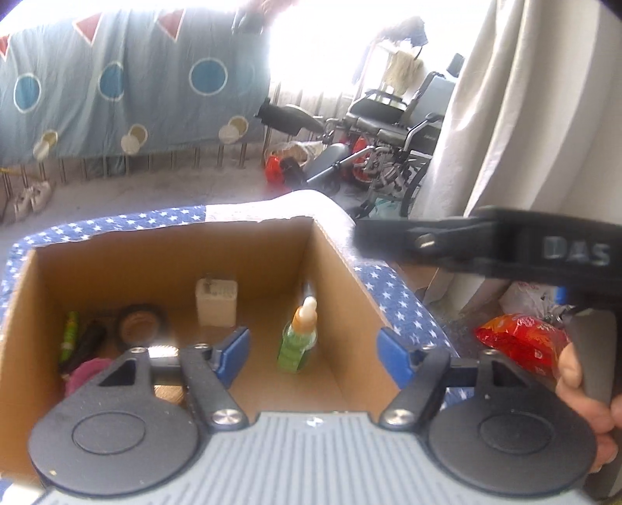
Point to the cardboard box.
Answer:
(342, 279)

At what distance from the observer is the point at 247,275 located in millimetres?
326

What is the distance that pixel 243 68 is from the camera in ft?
4.463

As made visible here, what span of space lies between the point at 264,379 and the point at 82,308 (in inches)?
8.94

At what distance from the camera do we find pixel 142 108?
1.248 meters

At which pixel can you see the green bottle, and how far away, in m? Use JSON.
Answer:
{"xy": [297, 342], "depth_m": 0.263}

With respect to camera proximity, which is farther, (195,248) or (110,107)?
(110,107)

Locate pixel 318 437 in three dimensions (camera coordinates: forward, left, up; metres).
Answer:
(0.055, -0.001, -0.038)

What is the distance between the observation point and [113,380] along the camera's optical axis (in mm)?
71

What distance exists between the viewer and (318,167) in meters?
1.253

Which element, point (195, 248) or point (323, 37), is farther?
point (323, 37)

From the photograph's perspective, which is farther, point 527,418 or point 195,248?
point 195,248

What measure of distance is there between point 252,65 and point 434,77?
43.70 inches

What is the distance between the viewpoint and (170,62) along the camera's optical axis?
114.8cm

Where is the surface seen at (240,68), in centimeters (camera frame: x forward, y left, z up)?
(135.3, 42.2, 113.1)

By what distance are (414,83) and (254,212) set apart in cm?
210.1

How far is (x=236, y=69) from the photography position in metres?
1.350

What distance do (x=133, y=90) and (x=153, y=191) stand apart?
24.36 inches

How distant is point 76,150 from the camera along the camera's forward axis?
3.833 ft
